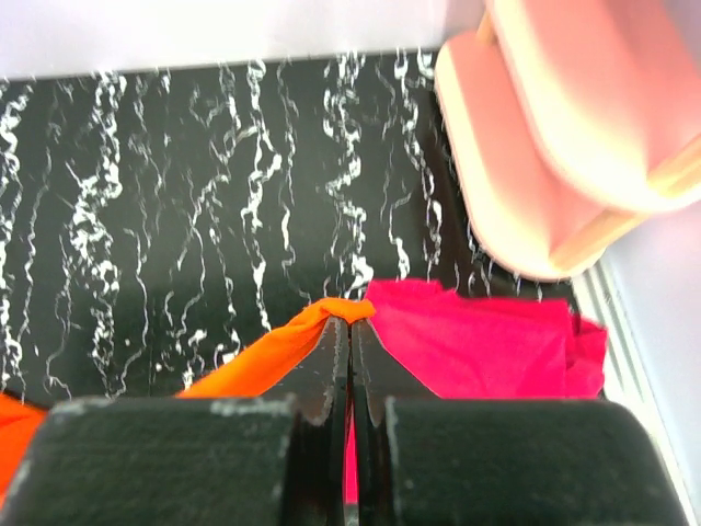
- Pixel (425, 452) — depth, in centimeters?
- Approx. 3.2 centimeters.
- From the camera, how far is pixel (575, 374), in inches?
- Approx. 16.9 inches.
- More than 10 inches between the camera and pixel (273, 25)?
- Yes.
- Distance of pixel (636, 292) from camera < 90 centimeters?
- Yes.
